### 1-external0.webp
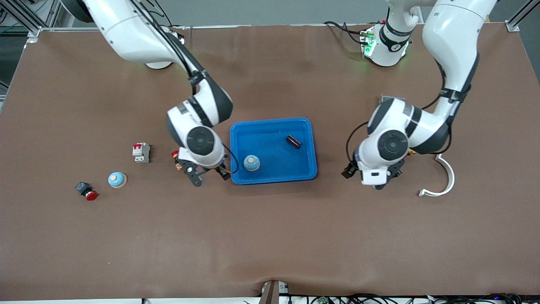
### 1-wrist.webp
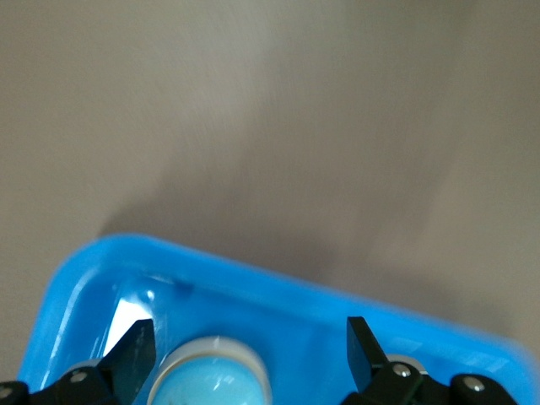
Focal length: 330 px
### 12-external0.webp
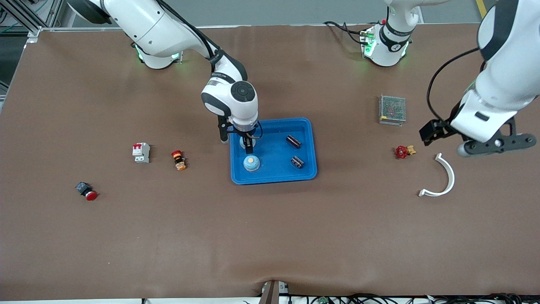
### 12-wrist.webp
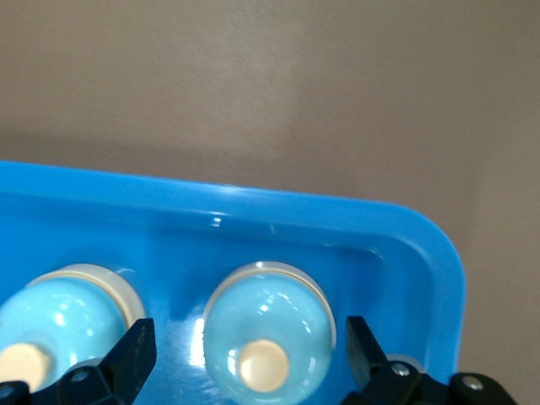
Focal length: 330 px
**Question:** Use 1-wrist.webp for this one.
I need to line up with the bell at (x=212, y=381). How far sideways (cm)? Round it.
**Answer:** 2 cm to the left

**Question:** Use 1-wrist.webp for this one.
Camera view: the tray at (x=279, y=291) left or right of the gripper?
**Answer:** Right

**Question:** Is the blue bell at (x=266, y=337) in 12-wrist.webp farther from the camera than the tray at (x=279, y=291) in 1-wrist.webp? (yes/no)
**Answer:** No

